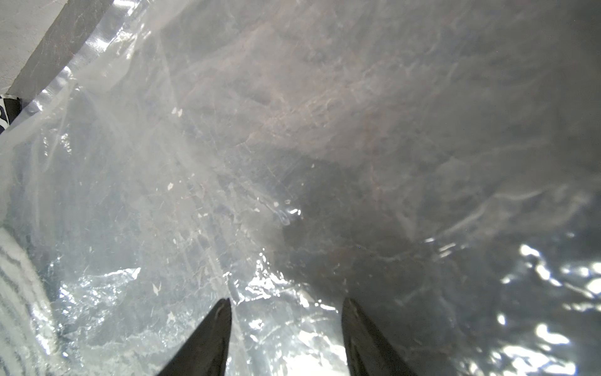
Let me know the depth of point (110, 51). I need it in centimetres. 20.3 centimetres
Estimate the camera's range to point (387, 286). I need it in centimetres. 9.0 centimetres
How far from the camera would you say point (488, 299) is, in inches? 3.0 inches
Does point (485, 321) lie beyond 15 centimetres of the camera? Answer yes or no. no
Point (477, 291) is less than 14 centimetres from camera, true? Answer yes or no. yes
